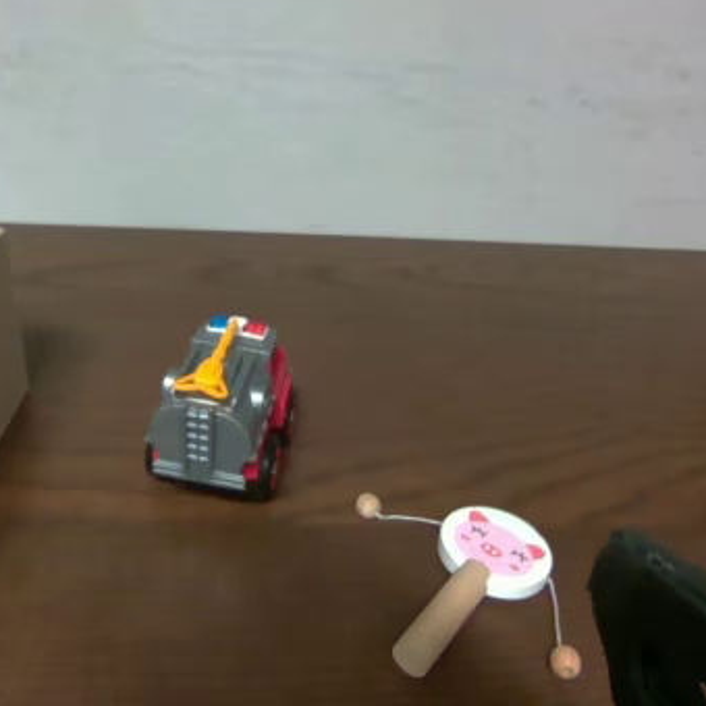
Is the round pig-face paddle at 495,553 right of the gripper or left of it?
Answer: Right.
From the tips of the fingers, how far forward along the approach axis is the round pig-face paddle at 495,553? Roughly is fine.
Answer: 16 cm.
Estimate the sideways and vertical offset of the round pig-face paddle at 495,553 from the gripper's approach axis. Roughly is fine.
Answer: 10 cm to the right / 14 cm down.
